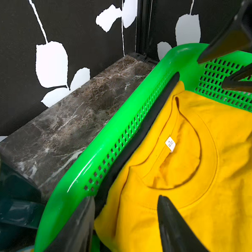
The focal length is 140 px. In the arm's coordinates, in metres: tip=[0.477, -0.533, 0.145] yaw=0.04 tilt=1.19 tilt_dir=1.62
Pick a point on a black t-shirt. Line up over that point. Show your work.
Black t-shirt: pixel (160, 102)
Spot straight below the gripper: (127, 219)
Error right in the image ≈ 0.051 m
Error up in the image ≈ 0.136 m
Image right, in the arm's axes = (cos(yaw), sin(yaw)) = (cos(0.04), sin(0.04)) = (0.999, 0.040)
Image up, in the arm's axes = (-sin(yaw), cos(yaw)) = (-0.040, 0.999)
Move = error right · image right + error up · image up = 0.051 · (0.999, 0.040) + 0.136 · (-0.040, 0.999) = (0.046, 0.138) m
Goal = tip + move = (0.477, -0.533) + (0.046, 0.138) = (0.523, -0.395) m
Length of the move = √(0.046² + 0.138²) = 0.145 m
Lined up already (within 0.02 m)? 0.145 ≥ 0.02, so no
